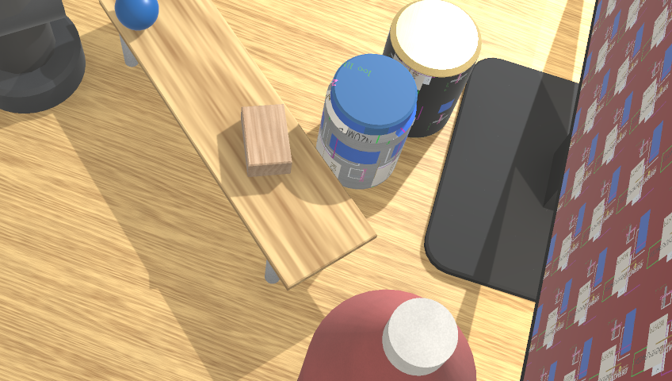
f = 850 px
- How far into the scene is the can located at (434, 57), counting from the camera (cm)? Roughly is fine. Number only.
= 66
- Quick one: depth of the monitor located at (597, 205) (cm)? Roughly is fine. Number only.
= 54
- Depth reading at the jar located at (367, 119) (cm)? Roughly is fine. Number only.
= 63
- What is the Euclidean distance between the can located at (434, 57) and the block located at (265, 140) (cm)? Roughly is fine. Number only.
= 15
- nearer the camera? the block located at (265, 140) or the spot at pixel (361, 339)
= spot at pixel (361, 339)
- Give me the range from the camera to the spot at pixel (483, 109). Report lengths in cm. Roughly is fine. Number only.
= 76
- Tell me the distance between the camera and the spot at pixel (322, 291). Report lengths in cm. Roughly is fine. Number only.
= 69
